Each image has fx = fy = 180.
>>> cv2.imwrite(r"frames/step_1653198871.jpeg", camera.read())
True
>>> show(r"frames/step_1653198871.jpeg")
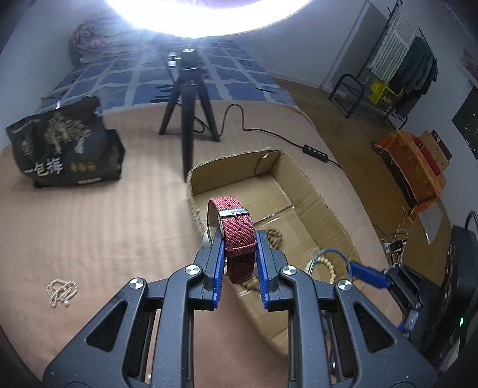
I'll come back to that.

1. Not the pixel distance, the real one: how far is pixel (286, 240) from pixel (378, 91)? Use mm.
around 2080 mm
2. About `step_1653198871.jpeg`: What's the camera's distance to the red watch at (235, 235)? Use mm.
around 106 mm
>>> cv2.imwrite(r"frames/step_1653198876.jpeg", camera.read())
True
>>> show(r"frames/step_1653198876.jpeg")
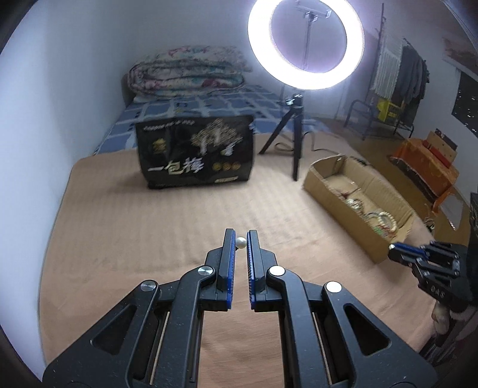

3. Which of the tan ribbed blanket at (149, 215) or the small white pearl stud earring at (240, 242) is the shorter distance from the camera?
the small white pearl stud earring
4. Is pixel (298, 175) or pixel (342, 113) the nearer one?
pixel (298, 175)
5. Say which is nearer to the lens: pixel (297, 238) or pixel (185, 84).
pixel (297, 238)
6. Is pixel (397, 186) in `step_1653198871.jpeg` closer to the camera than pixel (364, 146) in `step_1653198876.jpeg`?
yes
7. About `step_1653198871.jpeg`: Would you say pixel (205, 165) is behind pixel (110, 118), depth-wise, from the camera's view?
no
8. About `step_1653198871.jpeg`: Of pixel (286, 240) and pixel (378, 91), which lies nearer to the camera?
pixel (286, 240)
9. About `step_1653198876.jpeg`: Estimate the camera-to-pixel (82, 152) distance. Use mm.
around 432 mm
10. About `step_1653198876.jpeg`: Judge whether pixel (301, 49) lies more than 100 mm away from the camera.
yes
